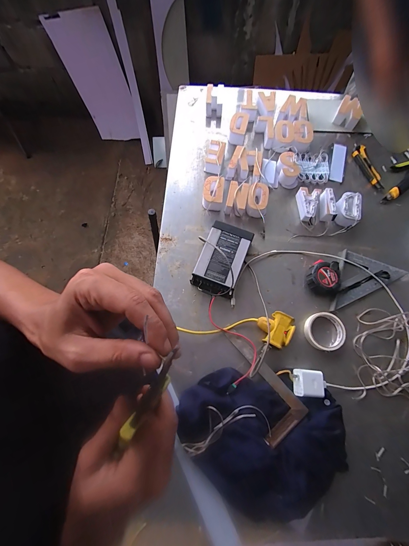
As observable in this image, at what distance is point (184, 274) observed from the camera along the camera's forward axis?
2.122 ft

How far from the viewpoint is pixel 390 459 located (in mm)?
541

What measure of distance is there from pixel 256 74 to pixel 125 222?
3.859 feet

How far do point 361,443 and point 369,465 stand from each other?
0.041 metres

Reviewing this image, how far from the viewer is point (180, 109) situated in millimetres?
844

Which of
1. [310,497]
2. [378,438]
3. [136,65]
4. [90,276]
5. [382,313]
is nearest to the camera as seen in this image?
[90,276]

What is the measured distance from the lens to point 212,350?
1.962 ft

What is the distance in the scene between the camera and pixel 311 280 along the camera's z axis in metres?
0.627

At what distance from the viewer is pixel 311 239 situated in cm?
69.1

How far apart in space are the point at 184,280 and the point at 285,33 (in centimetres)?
148.2

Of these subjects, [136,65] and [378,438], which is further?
[136,65]

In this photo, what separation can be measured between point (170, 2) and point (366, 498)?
1.911 m

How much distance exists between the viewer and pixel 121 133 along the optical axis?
1725 mm

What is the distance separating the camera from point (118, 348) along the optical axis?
17.4cm

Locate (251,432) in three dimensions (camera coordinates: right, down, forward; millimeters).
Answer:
(99, 337, 517)

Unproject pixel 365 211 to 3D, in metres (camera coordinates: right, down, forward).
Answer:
(0.476, -0.180, 0.721)

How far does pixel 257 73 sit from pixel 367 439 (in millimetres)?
1775

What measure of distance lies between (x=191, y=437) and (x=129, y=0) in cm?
177.3

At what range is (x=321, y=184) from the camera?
2.422 ft

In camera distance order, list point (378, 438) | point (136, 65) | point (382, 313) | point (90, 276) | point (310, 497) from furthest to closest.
point (136, 65)
point (382, 313)
point (378, 438)
point (310, 497)
point (90, 276)

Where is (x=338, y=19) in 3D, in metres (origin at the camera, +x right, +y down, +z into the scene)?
(0.658, -1.245, 1.200)

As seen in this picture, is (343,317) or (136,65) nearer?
(343,317)

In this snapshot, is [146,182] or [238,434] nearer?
[238,434]
